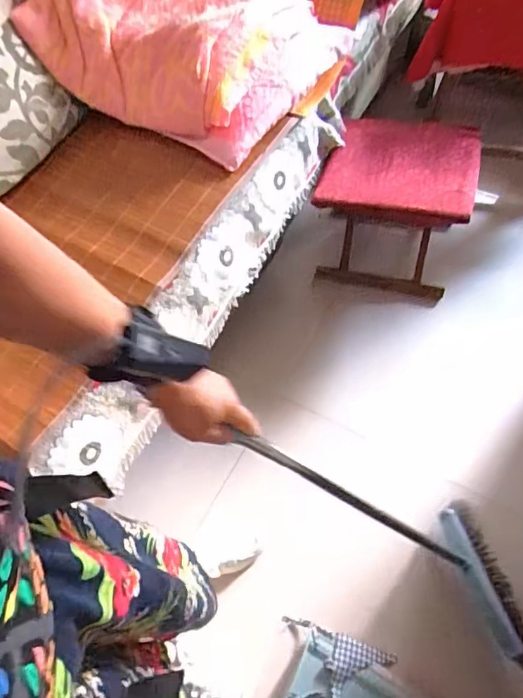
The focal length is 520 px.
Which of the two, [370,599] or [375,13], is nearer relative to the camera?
[370,599]

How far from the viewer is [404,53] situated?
169.8cm

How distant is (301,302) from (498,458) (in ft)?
2.041

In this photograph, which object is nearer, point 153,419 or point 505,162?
point 153,419

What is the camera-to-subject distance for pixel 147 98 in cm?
99.4

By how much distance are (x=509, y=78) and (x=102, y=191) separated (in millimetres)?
1049

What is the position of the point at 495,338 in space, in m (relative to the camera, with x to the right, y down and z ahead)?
(0.584, -0.027, 1.312)

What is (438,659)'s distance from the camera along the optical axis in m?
0.937

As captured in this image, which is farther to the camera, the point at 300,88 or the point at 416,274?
the point at 416,274

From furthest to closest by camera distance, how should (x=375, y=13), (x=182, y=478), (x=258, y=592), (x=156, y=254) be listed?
(x=375, y=13) > (x=182, y=478) > (x=258, y=592) > (x=156, y=254)

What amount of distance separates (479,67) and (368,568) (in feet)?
3.982

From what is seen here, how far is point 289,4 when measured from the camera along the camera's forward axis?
1.053 meters

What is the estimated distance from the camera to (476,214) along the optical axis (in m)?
1.549

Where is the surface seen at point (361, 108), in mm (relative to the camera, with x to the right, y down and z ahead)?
(318, -761, 1663)

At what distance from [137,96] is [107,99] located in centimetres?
7.4

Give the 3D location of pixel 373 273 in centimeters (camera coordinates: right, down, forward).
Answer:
(29.0, -19.5, 135.7)

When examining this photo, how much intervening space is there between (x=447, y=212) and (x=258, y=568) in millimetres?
830

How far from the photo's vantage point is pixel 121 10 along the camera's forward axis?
101.4cm

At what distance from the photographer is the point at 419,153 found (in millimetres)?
1191

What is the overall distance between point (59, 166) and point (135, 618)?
848 millimetres

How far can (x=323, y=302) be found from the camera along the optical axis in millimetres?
1416

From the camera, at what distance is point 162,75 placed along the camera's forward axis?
3.186 feet

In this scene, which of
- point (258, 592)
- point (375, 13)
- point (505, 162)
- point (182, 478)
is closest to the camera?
point (258, 592)
